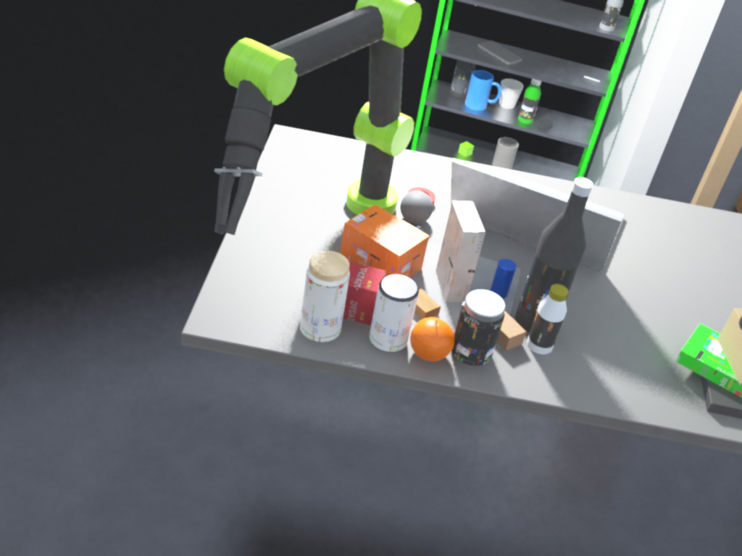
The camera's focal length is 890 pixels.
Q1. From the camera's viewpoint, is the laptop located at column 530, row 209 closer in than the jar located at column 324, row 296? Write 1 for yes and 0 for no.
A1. 0

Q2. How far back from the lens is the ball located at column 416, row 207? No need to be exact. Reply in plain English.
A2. 1.7 metres or so.

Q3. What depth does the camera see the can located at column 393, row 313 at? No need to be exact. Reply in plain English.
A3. It's 1.4 metres away.

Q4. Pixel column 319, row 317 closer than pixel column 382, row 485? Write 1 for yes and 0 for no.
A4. 1

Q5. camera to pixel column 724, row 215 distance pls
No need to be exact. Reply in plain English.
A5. I'd say 2.0 metres.

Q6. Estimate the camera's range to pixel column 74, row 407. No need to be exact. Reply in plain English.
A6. 2.2 metres.

